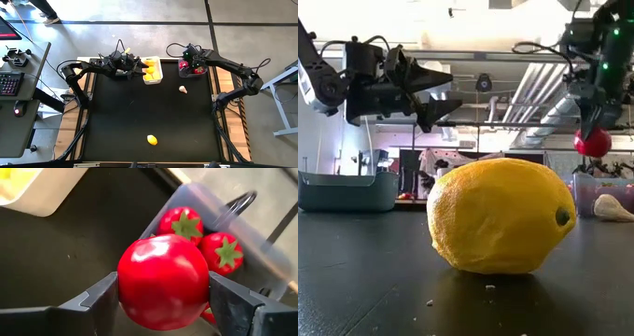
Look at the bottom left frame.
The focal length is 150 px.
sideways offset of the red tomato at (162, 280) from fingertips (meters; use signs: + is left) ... 0.004
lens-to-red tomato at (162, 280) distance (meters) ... 0.087
